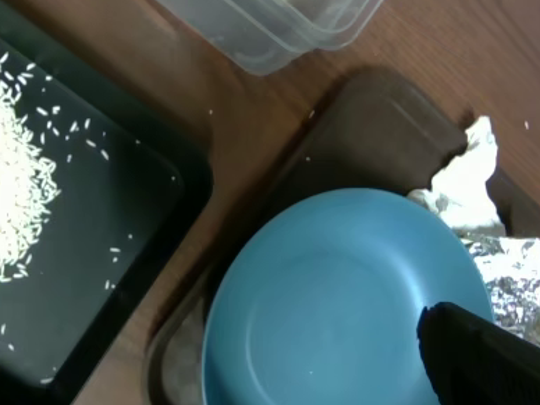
Would you need to add to the black tray seen at (x=135, y=195)'s x-coordinate to reach the centre's x? Answer: yes
A hand reaching in from which edge of the photo is more likely to knock the black tray seen at (x=135, y=195), right or left? Answer: left
